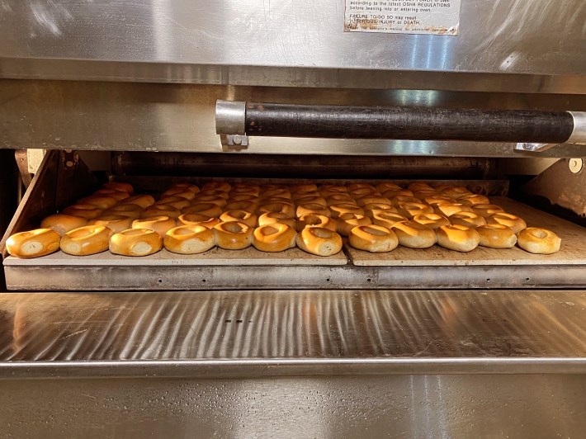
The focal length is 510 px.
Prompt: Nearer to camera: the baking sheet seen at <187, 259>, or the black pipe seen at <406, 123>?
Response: Weighing the baking sheet seen at <187, 259> against the black pipe seen at <406, 123> for camera distance, the nearer is the black pipe.

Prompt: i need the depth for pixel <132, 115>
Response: In this image, the depth of pixel <132, 115> is roughly 34.7 inches.

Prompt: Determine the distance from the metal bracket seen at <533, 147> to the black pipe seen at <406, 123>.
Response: The segment joining the metal bracket seen at <533, 147> and the black pipe seen at <406, 123> has a length of 11.7 inches.

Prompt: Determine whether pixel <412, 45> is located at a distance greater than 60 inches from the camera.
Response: No

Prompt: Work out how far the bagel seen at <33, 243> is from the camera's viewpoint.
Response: The camera sees the bagel seen at <33, 243> at a depth of 38.3 inches.

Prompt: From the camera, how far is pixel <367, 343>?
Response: Measured from the camera, pixel <367, 343> is 33.0 inches away.

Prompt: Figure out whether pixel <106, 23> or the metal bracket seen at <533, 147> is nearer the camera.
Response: Measured from the camera, the closer of the metal bracket seen at <533, 147> and pixel <106, 23> is pixel <106, 23>.

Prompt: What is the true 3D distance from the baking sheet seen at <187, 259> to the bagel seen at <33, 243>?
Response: The Euclidean distance from the baking sheet seen at <187, 259> to the bagel seen at <33, 243> measures 11.6 inches.

